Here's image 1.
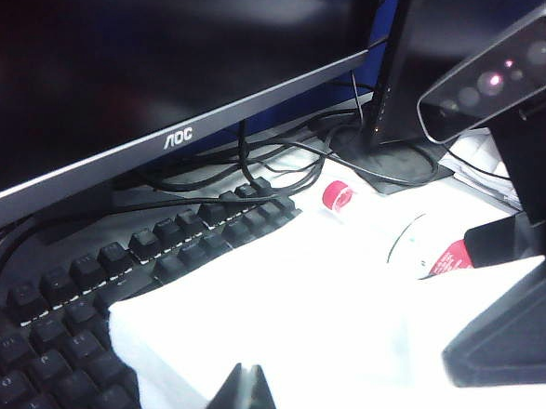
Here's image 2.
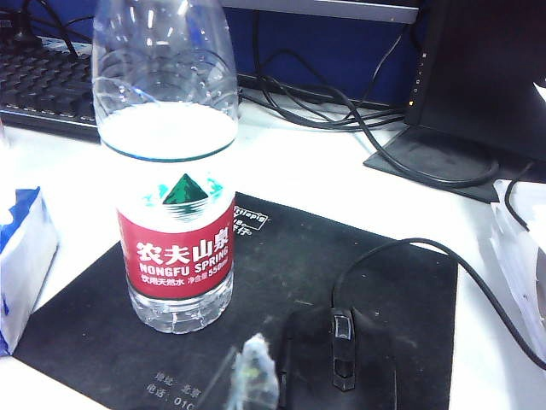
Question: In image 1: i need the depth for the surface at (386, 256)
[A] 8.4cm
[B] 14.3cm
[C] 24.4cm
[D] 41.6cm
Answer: D

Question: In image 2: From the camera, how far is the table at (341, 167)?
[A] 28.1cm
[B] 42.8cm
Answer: B

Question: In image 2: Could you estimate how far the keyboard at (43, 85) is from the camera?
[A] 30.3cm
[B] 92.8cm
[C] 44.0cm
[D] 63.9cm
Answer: C

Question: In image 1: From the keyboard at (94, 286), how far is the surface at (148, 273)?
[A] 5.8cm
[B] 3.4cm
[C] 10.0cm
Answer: B

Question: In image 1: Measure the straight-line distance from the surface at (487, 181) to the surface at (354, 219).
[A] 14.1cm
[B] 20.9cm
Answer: B

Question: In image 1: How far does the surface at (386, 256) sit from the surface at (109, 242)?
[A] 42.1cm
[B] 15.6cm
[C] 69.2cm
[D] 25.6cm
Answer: D

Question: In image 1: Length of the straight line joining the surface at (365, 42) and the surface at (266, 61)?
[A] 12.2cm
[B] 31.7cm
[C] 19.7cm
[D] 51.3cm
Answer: C

